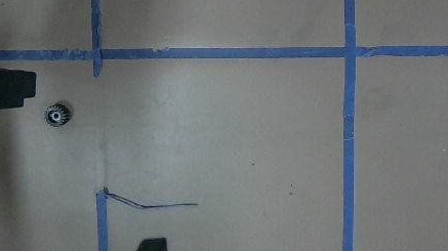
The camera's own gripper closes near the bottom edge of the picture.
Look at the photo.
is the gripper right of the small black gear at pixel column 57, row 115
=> yes
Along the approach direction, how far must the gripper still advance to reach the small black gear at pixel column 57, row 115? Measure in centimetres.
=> 31.1 centimetres
